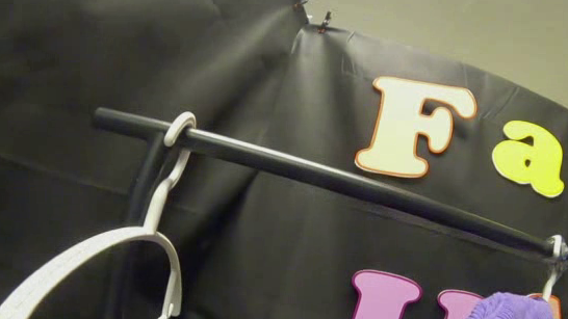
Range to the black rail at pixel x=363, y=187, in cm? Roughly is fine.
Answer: approx. 23 cm
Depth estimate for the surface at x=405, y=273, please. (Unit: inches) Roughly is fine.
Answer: approx. 23 in
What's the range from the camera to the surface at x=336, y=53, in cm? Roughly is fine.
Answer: approx. 91 cm
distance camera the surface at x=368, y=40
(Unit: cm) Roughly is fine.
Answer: approx. 95 cm
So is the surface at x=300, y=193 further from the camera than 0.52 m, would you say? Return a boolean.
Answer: true
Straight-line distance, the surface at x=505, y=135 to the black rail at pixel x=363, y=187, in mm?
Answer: approx. 713 mm
